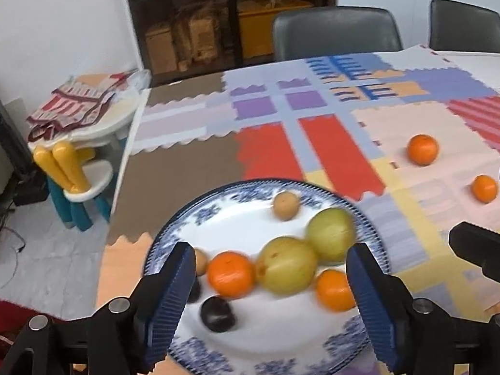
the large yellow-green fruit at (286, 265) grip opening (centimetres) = 4
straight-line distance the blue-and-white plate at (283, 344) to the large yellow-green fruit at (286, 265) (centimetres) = 6
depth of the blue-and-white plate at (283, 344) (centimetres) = 20
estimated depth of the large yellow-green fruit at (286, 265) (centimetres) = 21
